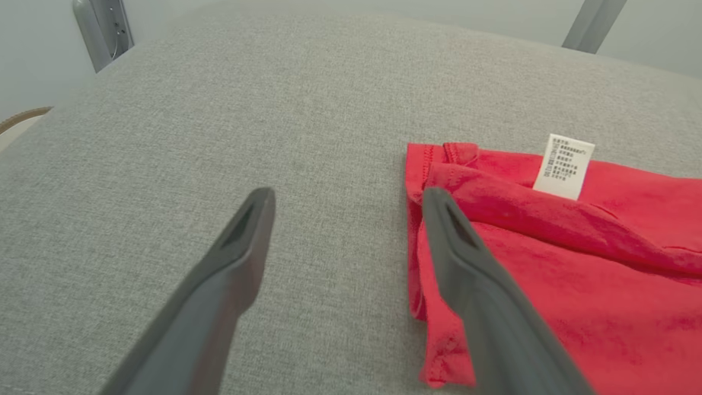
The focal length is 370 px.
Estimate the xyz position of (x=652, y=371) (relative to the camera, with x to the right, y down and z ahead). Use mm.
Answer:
(138, 80, 172)

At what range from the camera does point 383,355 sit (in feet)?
0.599

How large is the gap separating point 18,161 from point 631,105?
19.81 inches

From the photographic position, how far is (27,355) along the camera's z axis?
167mm

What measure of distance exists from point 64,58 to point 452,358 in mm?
830

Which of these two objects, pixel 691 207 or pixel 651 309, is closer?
pixel 651 309

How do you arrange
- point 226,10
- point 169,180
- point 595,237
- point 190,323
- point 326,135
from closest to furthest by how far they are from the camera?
point 190,323 < point 595,237 < point 169,180 < point 326,135 < point 226,10

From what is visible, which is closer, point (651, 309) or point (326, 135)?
point (651, 309)

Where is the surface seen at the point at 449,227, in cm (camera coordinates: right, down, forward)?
(2.3, 0.7, 8.8)

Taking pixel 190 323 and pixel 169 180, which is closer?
pixel 190 323

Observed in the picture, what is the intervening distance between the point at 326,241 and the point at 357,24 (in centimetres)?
30.4

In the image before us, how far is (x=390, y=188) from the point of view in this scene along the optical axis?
9.38 inches

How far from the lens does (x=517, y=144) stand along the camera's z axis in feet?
0.919

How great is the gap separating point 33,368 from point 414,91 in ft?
0.995

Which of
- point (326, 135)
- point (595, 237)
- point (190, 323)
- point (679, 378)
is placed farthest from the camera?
point (326, 135)

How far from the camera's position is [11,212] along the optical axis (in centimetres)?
20.4

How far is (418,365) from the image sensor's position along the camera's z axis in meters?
0.182

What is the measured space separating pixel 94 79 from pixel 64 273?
21.4 cm

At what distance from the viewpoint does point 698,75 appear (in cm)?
73.5

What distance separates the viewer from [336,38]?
378 mm

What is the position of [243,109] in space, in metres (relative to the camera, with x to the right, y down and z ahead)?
(-0.081, -0.067, 0.276)

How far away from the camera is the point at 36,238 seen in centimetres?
19.5

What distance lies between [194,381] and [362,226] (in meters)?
0.161
